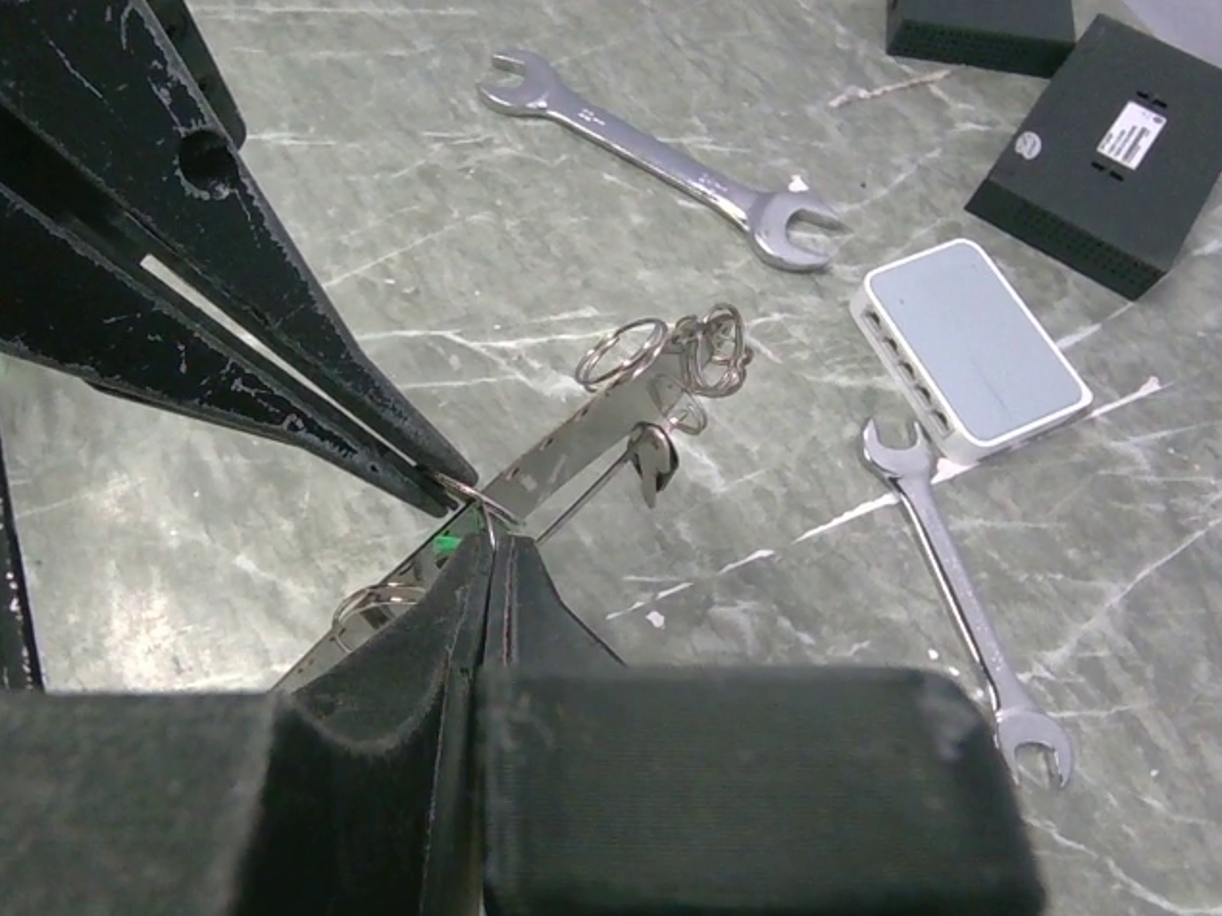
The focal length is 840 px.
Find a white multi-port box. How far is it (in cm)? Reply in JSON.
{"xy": [976, 362], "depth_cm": 39.7}
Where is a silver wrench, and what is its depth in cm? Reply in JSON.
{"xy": [766, 212], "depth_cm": 44.9}
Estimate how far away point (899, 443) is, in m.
0.40
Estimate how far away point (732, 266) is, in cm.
44.2
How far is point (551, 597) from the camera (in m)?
0.11
